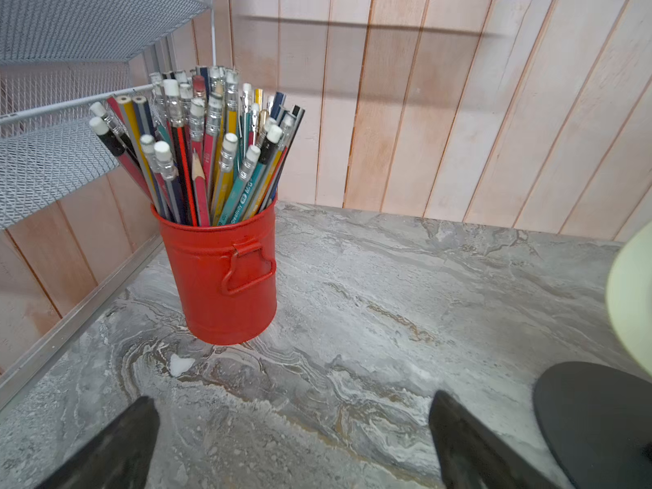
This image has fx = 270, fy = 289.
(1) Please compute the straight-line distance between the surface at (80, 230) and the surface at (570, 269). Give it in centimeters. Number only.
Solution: 59.0
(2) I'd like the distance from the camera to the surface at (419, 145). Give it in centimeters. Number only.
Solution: 42.6
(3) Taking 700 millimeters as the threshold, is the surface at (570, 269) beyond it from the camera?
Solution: no
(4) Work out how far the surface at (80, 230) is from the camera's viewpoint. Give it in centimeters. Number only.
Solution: 28.2
